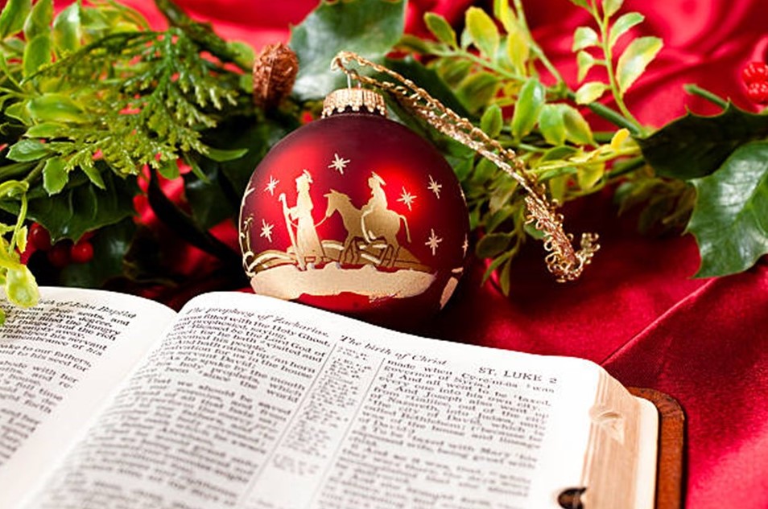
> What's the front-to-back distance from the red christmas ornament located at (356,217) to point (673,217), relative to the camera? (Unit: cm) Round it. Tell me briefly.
Just about 11 centimetres.
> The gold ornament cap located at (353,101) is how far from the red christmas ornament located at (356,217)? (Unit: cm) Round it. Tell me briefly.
The distance is about 5 centimetres.
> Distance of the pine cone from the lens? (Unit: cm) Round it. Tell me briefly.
Around 51 centimetres.
